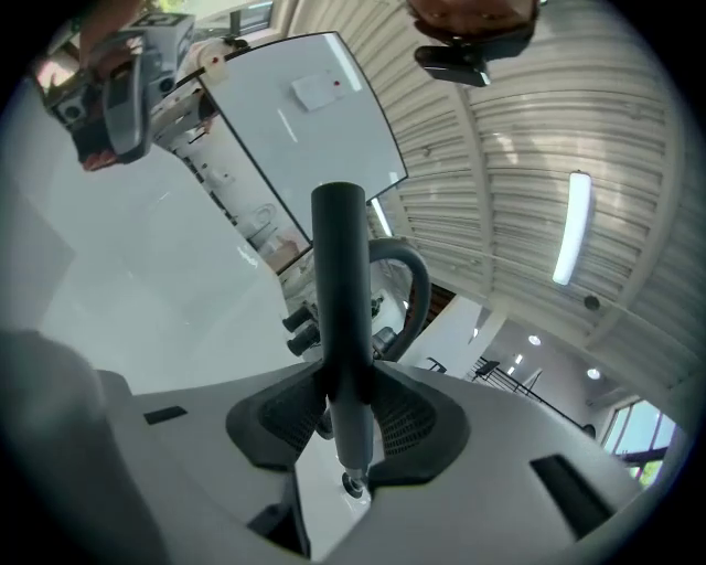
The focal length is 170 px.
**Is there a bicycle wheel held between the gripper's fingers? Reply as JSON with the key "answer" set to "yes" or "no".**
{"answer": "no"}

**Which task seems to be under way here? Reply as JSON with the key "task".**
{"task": "holding or moving a dark cylindrical object with a curved handle using the gripper"}

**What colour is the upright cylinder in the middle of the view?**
The upright cylinder is dark grey, almost black.

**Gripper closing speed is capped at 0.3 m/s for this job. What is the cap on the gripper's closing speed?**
0.3 m/s

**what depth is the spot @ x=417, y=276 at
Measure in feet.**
0.7 feet

